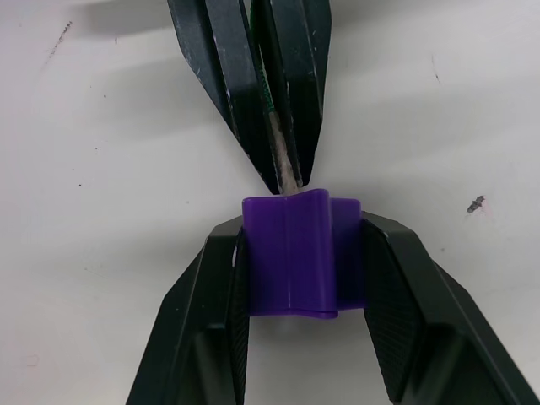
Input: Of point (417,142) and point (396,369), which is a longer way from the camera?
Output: I think point (417,142).
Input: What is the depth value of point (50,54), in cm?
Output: That's 11.6 centimeters.
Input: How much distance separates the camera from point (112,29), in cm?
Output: Roughly 11.8 centimeters from the viewpoint.
